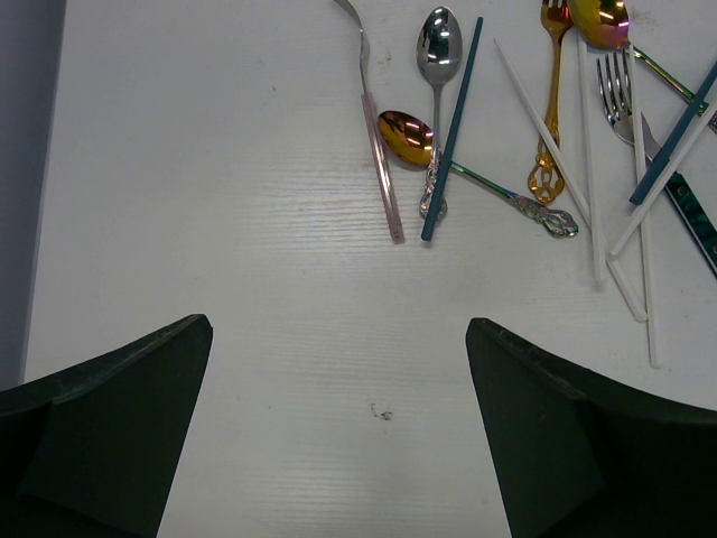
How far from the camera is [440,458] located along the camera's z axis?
299 millimetres

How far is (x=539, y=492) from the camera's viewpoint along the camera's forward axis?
0.093 meters

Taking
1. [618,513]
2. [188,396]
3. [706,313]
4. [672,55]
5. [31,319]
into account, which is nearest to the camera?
[618,513]

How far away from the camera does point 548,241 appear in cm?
31.2

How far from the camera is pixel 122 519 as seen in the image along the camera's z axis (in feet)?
0.311

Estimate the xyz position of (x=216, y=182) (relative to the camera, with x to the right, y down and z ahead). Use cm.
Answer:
(-10.8, -7.5, 34.5)

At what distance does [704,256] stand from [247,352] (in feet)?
1.083

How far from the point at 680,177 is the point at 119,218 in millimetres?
421

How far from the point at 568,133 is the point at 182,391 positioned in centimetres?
31.8

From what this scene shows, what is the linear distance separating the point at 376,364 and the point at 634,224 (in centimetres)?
20.5

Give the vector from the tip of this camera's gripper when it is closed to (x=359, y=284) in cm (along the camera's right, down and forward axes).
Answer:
(0.9, -1.1, 17.2)

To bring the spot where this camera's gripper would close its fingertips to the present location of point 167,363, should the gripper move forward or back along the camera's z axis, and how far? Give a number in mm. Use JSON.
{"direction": "back", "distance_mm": 32}

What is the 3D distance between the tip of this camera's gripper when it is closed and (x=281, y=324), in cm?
18.2

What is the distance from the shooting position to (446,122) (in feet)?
1.088

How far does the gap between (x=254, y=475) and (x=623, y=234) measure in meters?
0.311

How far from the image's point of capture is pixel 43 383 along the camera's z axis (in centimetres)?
8.7

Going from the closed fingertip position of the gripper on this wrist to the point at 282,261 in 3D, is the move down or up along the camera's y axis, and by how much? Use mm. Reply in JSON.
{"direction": "up", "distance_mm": 28}

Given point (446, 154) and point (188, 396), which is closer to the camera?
point (188, 396)

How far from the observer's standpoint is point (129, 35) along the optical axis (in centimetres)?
37.4

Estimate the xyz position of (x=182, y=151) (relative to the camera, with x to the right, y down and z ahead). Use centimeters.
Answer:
(-13.9, -10.1, 35.2)

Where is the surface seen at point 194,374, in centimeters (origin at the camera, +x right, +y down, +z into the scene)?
(-5.0, 3.1, 13.6)

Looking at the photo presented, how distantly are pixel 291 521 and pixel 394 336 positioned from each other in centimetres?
14.8

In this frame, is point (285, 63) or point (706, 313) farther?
point (285, 63)

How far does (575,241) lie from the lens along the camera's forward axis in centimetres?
31.0

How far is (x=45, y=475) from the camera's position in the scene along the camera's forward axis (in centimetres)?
7.1

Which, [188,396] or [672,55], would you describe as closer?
[188,396]

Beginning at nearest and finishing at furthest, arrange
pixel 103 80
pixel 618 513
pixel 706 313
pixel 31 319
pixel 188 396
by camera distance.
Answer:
1. pixel 618 513
2. pixel 188 396
3. pixel 706 313
4. pixel 31 319
5. pixel 103 80
